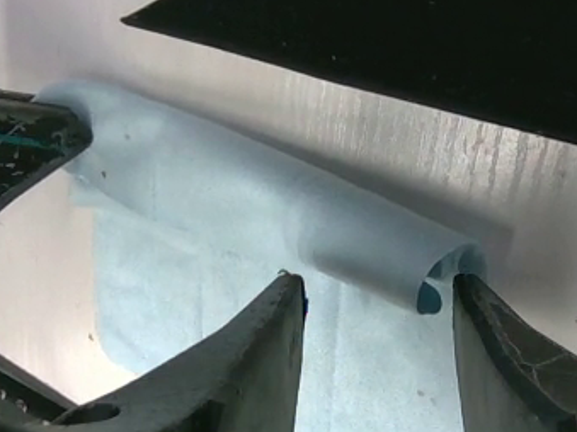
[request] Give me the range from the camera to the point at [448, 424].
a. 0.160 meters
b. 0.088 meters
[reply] a
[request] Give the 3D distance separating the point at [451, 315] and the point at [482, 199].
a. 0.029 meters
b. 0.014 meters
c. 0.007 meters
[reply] a
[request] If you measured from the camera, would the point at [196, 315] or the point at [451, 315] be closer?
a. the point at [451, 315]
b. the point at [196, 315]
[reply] a
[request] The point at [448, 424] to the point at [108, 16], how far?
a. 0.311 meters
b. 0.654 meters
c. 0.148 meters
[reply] c
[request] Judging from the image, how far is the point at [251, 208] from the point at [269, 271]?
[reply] 0.022 meters
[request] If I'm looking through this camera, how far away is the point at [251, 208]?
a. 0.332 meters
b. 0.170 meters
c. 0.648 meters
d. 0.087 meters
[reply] b
